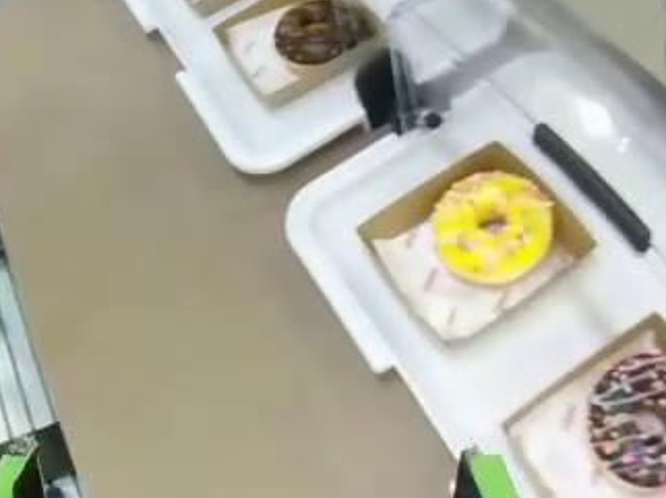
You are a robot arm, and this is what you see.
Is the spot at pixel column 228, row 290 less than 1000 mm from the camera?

Yes

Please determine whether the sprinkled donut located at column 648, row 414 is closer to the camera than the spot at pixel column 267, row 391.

Yes

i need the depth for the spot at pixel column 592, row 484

483 mm

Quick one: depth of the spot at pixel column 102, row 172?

745 mm

